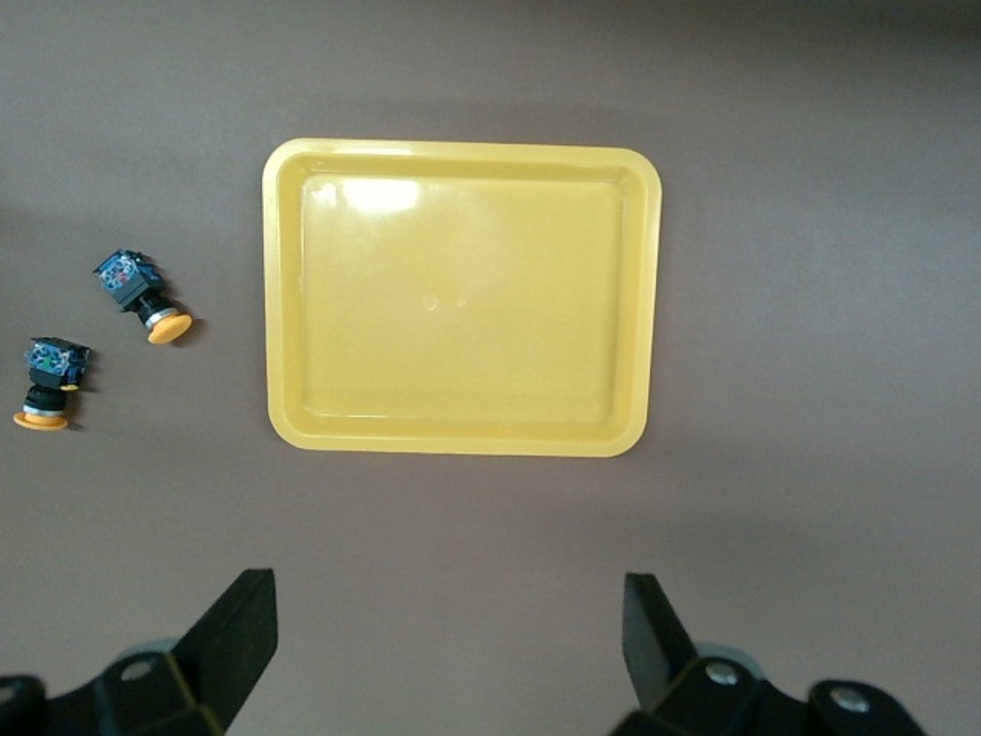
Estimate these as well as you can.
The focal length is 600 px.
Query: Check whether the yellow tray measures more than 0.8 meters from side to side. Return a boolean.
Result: false
